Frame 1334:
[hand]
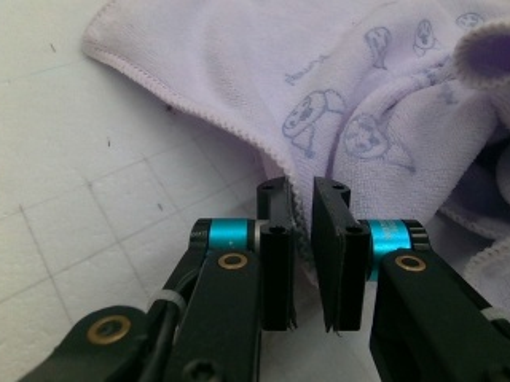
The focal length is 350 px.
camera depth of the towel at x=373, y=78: 5.6 inches
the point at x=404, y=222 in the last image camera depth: 3.2 inches
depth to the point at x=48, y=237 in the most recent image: 4.1 inches
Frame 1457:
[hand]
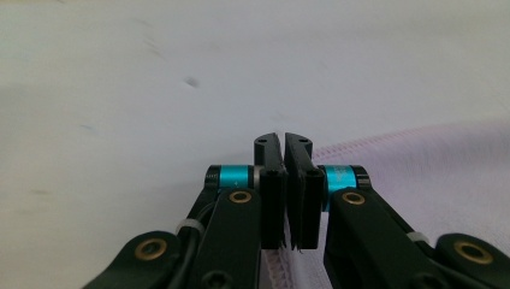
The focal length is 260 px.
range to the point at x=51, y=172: 4.6 inches
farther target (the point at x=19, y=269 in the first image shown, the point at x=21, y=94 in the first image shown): the point at x=21, y=94 in the first image shown
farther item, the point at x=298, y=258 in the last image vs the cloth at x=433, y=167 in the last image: the cloth at x=433, y=167 in the last image
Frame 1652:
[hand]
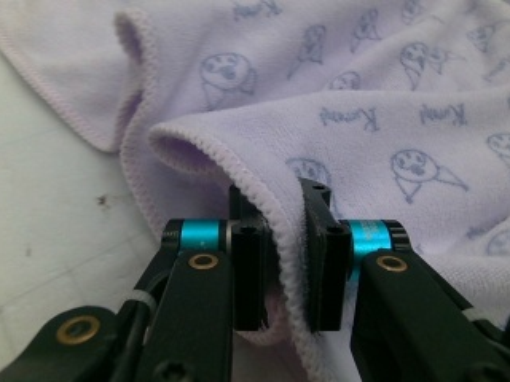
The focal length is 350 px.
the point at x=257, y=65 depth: 5.4 inches
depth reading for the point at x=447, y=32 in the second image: 7.9 inches
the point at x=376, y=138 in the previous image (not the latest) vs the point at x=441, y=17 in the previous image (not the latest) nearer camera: the point at x=376, y=138 in the previous image (not the latest)
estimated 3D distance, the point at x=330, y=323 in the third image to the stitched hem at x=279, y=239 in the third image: 0.9 inches
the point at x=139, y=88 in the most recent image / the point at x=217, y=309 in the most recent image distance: 2.8 inches
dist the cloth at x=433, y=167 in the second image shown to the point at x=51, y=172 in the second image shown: 7.4 inches
